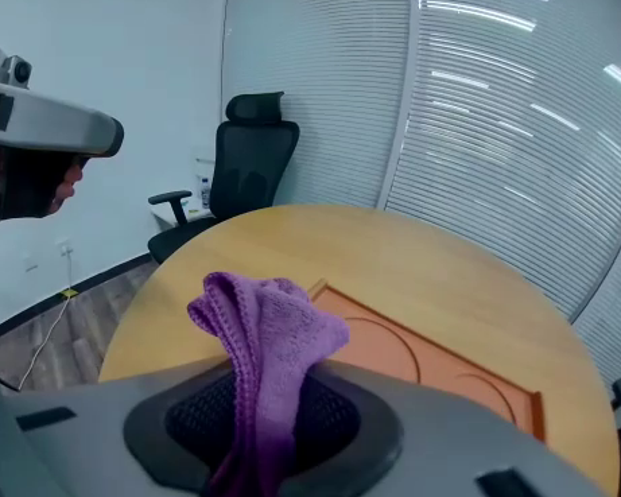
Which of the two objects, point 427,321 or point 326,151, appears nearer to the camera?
point 427,321

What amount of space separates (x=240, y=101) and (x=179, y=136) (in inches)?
24.06

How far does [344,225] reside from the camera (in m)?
0.571

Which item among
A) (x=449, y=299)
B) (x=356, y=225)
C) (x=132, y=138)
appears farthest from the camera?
(x=132, y=138)

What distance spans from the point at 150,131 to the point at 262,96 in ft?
2.672

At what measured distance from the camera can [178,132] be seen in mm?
1148

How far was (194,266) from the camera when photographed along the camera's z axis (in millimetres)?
305

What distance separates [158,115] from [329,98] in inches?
43.21

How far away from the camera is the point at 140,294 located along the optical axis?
22.4 centimetres

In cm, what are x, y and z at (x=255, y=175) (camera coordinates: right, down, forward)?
(-27.6, -37.9, 99.2)

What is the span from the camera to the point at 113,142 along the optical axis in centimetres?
7.9

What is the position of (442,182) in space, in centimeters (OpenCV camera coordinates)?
(54.3, -26.7, 76.8)

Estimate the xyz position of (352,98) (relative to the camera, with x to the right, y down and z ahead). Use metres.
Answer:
(0.208, -0.669, 0.816)

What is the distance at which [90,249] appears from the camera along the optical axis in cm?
92.0

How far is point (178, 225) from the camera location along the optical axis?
1.017m

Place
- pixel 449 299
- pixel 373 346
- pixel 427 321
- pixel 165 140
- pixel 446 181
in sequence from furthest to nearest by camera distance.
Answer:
pixel 165 140, pixel 446 181, pixel 449 299, pixel 427 321, pixel 373 346

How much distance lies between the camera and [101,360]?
2.128ft

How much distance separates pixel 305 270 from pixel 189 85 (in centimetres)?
157.9

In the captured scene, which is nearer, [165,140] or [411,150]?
[411,150]

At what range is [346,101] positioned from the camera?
2.728 feet

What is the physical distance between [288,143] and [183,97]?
3.126 feet

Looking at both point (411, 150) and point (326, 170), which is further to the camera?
point (326, 170)

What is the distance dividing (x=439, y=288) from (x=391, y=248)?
0.500ft
